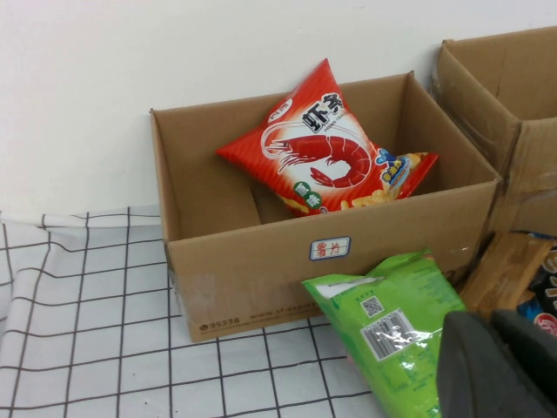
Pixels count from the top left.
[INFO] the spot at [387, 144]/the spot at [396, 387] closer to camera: The spot at [396, 387]
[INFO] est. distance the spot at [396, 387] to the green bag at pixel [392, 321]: 0.05 m
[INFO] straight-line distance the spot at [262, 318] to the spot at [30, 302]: 0.26 m
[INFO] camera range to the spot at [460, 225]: 0.50 m
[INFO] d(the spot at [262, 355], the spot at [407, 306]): 0.17 m
